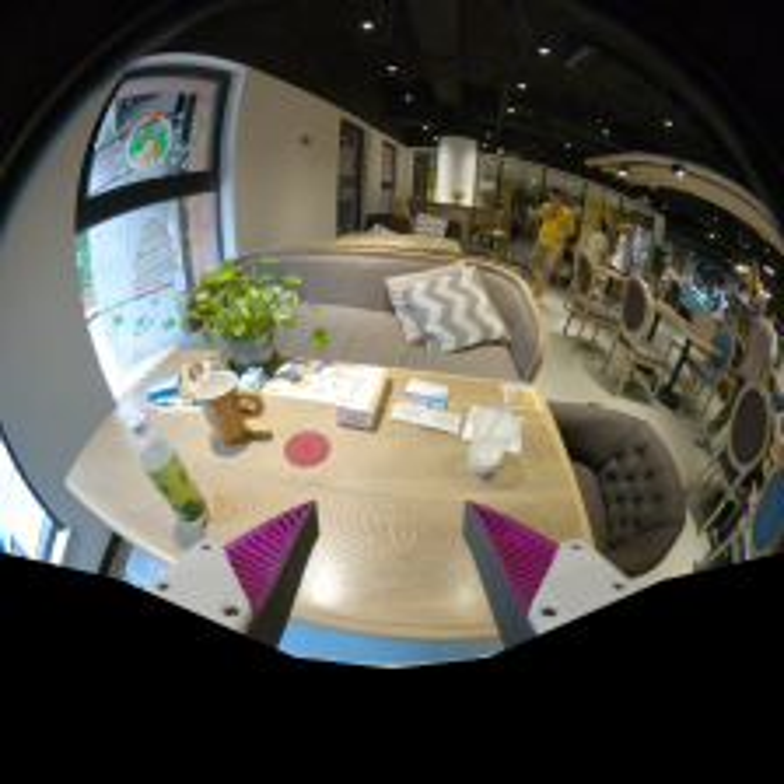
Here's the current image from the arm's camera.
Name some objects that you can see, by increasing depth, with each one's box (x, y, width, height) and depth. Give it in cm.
green bottle: [130, 410, 80, 115], 31.7 cm
clear plastic cup: [469, 406, 53, 70], 49.9 cm
brown mug: [196, 371, 70, 73], 54.7 cm
red round coaster: [284, 430, 45, 36], 56.1 cm
green potted plant: [186, 259, 143, 112], 62.3 cm
white box: [332, 364, 56, 66], 63.8 cm
yellow card: [500, 385, 42, 28], 73.9 cm
grey chevron pillow: [402, 266, 109, 88], 133.2 cm
grey sofa: [273, 234, 273, 148], 153.9 cm
wooden chair: [602, 273, 66, 123], 168.1 cm
wooden chair: [564, 248, 56, 98], 236.6 cm
grey chevron pillow: [413, 214, 35, 24], 360.4 cm

